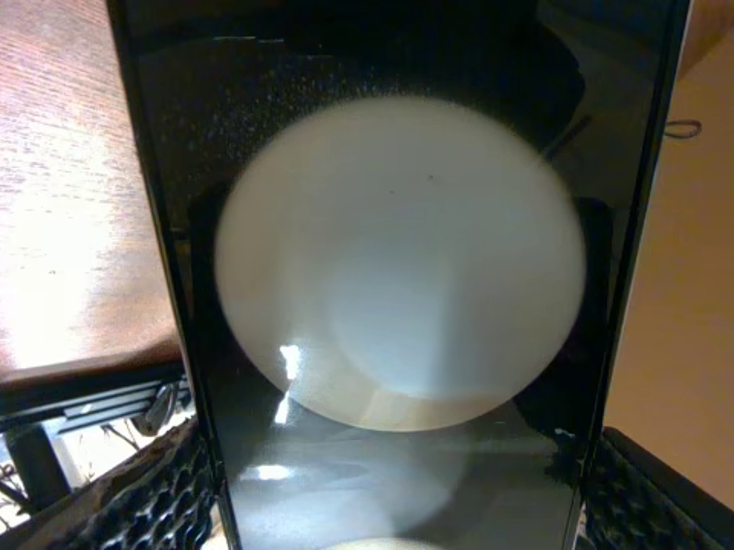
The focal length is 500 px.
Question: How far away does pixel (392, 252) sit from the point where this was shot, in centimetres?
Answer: About 7.6 centimetres

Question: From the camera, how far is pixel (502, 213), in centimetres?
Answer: About 7.3 centimetres

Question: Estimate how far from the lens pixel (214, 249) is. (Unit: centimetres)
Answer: About 7.9 centimetres

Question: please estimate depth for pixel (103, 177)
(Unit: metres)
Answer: About 0.289 metres

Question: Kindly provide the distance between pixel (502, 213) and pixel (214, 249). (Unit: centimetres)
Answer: About 4.4 centimetres

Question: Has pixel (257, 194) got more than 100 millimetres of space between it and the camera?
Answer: No

